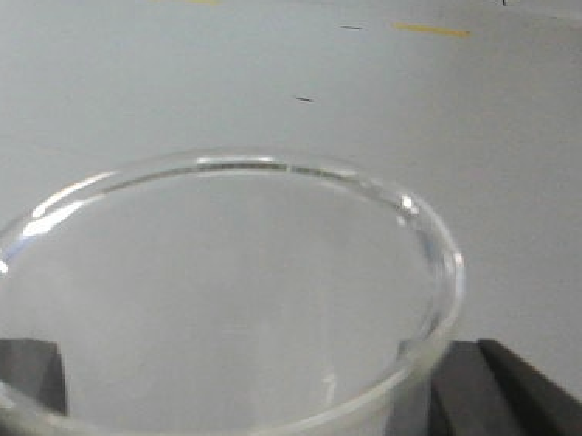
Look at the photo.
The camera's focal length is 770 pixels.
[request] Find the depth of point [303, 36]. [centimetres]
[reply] Around 274.8 centimetres.
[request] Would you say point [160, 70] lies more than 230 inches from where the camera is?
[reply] Nope
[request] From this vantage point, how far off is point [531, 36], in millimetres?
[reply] Approximately 2836 millimetres.
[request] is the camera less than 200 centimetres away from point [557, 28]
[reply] Nope
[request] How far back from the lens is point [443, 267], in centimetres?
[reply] Around 25.9 centimetres.
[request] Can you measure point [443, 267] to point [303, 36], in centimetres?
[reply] Somewhere around 257.8 centimetres.
